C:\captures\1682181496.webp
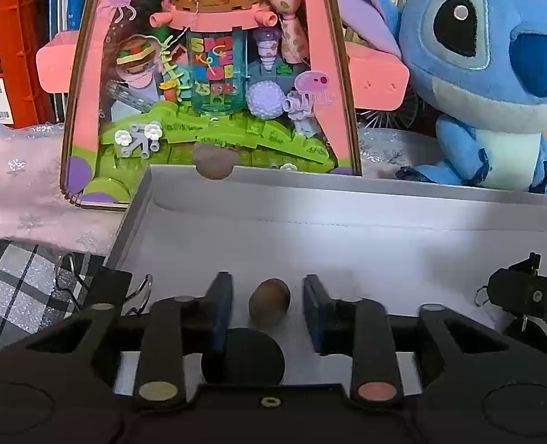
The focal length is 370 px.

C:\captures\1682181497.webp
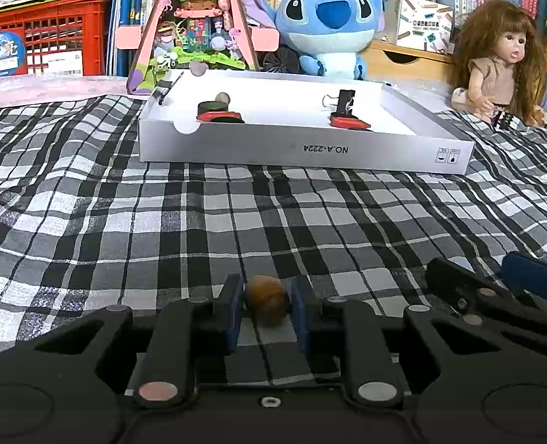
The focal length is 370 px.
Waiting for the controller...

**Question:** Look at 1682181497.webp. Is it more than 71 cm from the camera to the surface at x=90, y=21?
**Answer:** No.

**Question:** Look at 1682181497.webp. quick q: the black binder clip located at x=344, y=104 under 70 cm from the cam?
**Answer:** Yes.

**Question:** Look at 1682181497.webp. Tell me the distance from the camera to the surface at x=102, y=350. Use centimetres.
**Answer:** About 7.1 cm.

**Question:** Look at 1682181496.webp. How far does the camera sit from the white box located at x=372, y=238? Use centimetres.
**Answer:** About 20.6 cm.

